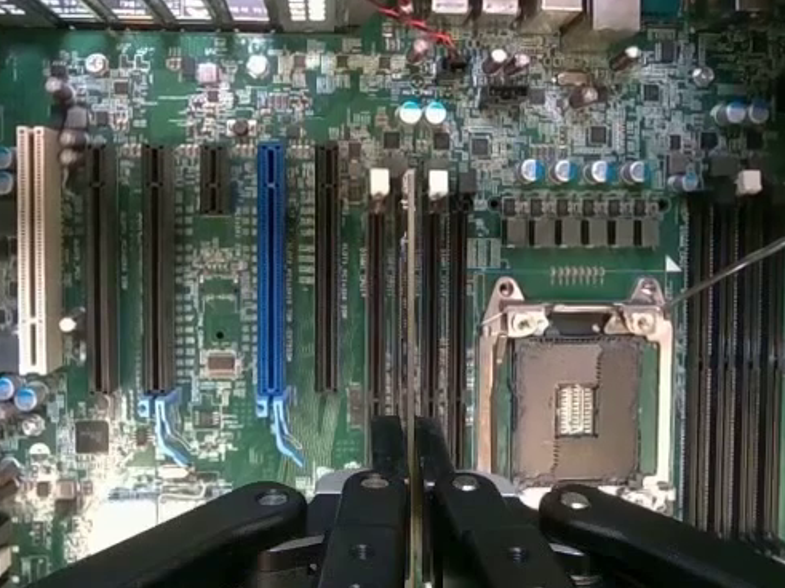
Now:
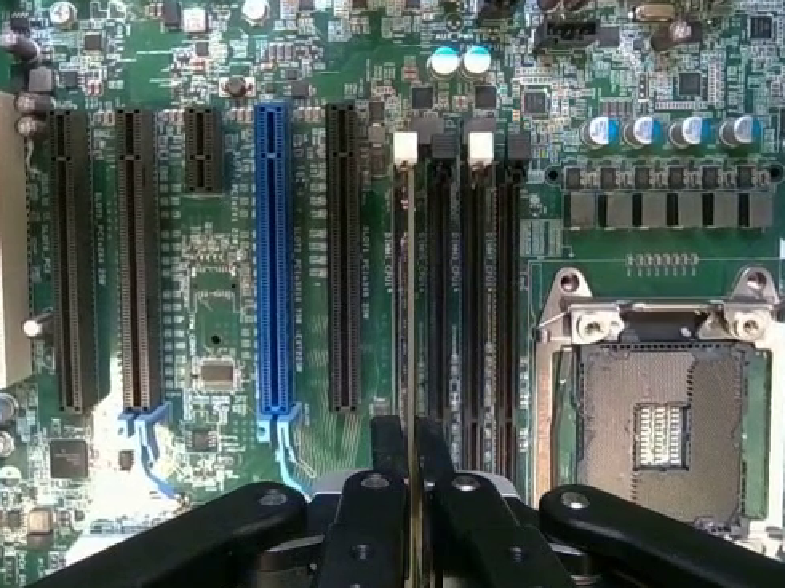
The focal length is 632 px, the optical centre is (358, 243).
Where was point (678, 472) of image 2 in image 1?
[590, 439]
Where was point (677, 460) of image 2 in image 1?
[588, 430]
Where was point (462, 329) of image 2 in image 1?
[422, 326]
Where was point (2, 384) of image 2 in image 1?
[42, 371]
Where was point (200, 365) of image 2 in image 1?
[207, 356]
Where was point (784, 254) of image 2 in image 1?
[668, 268]
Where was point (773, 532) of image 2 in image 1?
[661, 485]
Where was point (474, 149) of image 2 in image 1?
[433, 183]
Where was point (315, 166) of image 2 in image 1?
[304, 194]
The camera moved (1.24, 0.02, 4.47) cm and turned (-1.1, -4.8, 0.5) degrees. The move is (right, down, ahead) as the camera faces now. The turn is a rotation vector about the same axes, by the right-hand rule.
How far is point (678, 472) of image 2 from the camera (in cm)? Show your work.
Same point in image 1: (590, 439)
Lens distortion: small
Without the rotation = (590, 439) rotated by (1.1, 4.8, -0.5) degrees = (652, 430)
Shift in y = 430 - 472 = -42 px
Pixels from centre = 430 - 243 = 187 px
Depth = (focal length × move down - pixels from centre × move ahead) / shift = (632 × 0.02 - 187 × 4.47) / (-42) = (12.64 - 835.89) / (-42) = -823.25 / (-42) = 19.6 cm
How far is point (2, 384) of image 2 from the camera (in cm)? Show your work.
Same point in image 1: (42, 371)
Lens distortion: small
Without the rotation = (42, 371) rotated by (1.1, 4.8, -0.5) degrees = (108, 356)
Shift in x = 108 - 2 = 106 px
Pixels from centre = 108 - 358 = -250 px
Depth = (focal length × move right - pixels from centre × move ahead) / shift = (632 × 1.24 - (-250) × 4.47) / 106 = (783.68 - (-1117.5)) / 106 = 1901.18 / 106 = 17.9 cm
